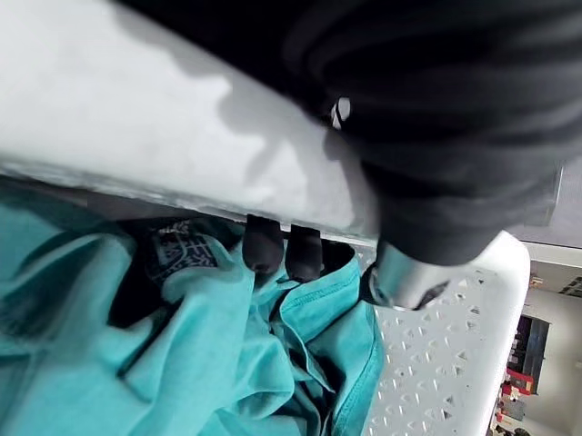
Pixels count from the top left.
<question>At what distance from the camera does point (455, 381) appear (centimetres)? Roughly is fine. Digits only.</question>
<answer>17</answer>
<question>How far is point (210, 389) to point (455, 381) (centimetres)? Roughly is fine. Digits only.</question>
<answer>15</answer>
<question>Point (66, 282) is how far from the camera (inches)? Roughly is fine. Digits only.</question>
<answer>4</answer>
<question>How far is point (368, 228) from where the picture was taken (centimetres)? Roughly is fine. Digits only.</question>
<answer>8</answer>
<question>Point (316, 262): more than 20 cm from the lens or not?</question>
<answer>No</answer>
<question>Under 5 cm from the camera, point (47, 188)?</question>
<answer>No</answer>
